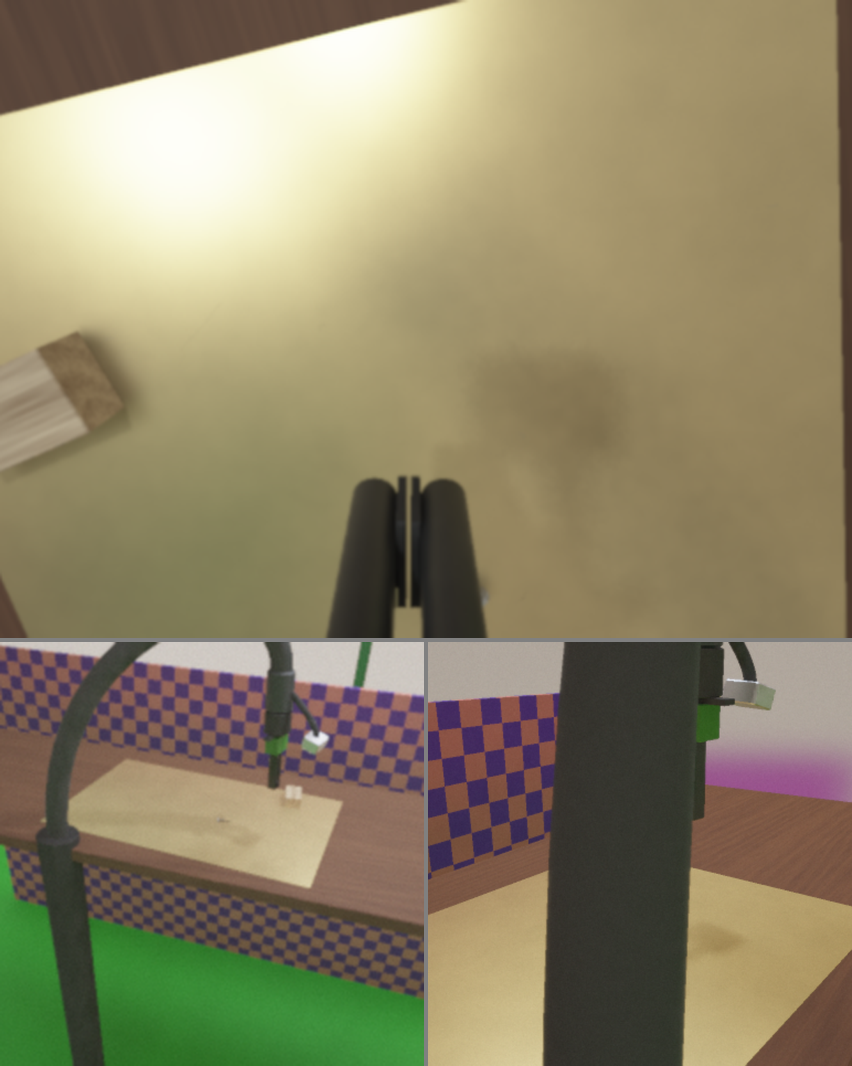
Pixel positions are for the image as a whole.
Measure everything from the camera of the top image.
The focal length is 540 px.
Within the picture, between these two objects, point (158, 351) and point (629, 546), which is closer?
point (158, 351)

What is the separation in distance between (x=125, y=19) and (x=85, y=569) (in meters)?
0.253

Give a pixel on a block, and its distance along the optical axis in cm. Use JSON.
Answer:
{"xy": [12, 411], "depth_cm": 21.0}

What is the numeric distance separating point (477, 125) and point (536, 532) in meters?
0.183

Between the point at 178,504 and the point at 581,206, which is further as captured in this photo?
the point at 178,504

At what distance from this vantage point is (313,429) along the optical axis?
9.44 inches

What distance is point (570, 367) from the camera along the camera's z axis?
232mm

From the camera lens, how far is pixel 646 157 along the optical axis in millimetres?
210

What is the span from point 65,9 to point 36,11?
12 millimetres

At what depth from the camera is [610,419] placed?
237mm

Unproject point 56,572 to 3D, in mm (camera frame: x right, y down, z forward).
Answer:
(-185, 127, 260)

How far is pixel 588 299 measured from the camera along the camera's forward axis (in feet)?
0.736

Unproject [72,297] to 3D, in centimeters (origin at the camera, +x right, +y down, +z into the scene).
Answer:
(-15.3, -0.9, 22.5)

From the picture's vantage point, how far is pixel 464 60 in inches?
7.95

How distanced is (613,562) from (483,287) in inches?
5.76

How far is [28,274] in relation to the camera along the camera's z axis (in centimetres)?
22.3

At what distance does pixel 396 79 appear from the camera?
203mm
